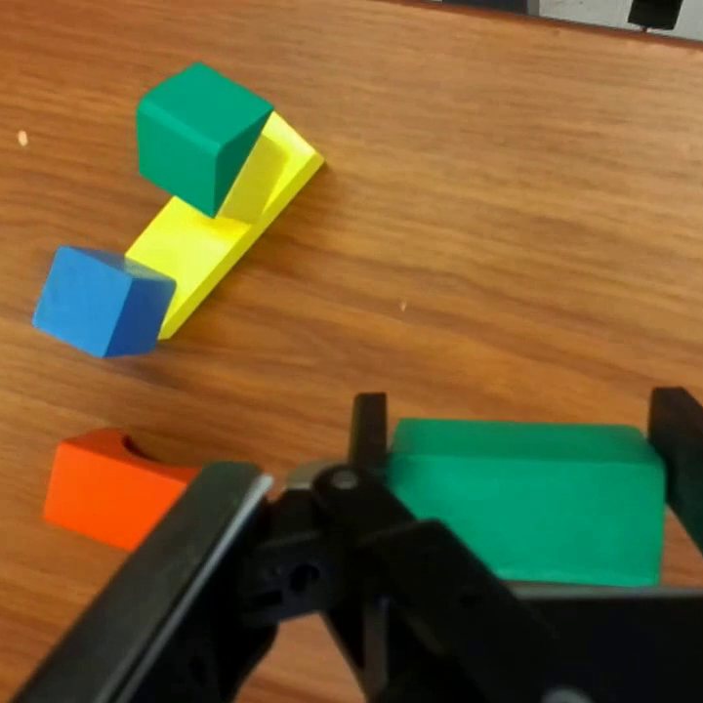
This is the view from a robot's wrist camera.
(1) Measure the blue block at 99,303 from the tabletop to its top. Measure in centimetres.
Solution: 4.9 centimeters.
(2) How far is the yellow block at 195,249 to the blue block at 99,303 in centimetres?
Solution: 4.2 centimeters.
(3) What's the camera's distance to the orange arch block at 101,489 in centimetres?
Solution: 25.5 centimeters.
